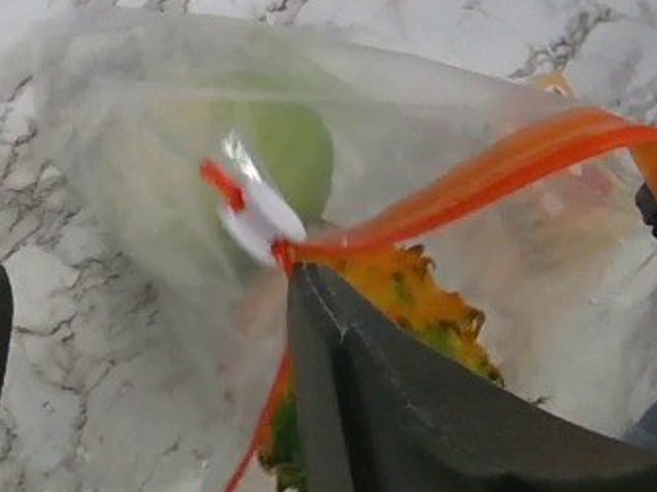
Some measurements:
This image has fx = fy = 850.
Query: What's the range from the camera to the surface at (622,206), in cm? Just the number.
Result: 54.5
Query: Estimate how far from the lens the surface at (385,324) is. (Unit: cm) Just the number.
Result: 11.6
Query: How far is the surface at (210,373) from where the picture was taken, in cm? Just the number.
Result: 41.7
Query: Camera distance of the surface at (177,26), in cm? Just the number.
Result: 43.1
